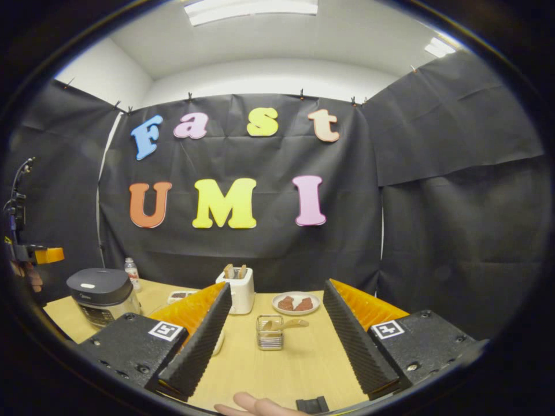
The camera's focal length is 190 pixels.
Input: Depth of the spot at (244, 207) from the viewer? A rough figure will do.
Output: ~100 cm
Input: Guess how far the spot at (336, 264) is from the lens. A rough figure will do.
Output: ~96 cm
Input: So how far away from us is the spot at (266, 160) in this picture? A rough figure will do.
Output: ~108 cm
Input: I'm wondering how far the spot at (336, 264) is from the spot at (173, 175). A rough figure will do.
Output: ~111 cm
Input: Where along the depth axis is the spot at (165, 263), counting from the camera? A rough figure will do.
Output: ~89 cm
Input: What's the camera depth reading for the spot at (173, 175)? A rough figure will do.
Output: ~98 cm
